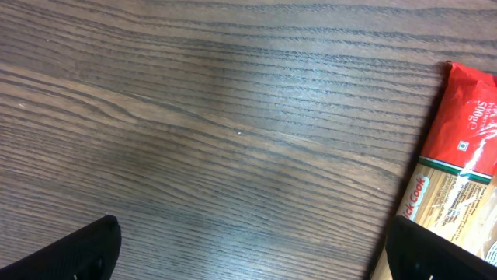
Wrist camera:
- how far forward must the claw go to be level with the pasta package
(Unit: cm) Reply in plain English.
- It's 6.1 cm.
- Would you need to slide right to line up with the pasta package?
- Yep
